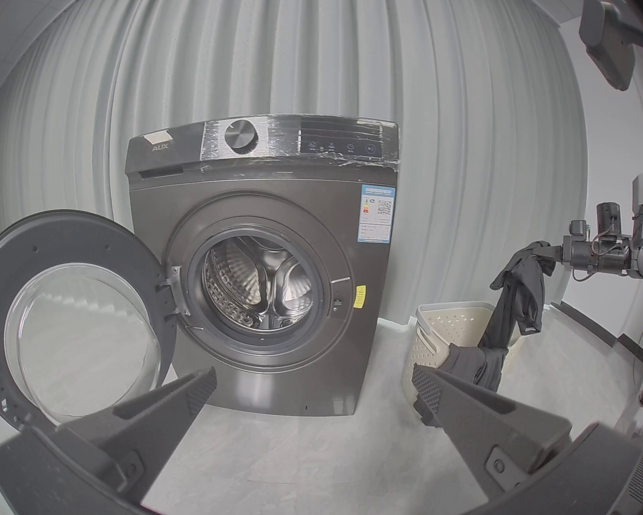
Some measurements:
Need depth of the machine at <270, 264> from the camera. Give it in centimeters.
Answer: 69.2 centimeters
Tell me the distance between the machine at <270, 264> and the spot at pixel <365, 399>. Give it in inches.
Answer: 24.1 inches
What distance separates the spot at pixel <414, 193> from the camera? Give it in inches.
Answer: 37.0 inches
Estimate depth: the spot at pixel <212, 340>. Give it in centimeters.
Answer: 47.7 centimeters
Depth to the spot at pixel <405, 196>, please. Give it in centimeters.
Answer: 96.4 centimeters
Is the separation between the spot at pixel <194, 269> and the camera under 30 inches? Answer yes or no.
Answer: yes
